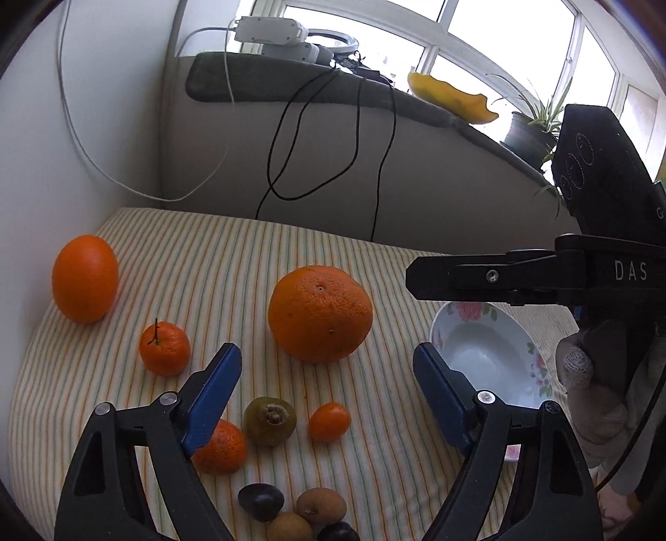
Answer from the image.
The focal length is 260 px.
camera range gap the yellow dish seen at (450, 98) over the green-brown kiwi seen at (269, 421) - 20.2cm
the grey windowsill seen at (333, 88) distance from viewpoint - 29.3cm
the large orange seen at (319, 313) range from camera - 16.0cm
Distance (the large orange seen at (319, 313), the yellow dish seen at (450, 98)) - 43.1cm
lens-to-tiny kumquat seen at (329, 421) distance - 14.0cm
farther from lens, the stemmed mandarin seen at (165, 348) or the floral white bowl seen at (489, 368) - the floral white bowl
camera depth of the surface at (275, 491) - 10.2cm
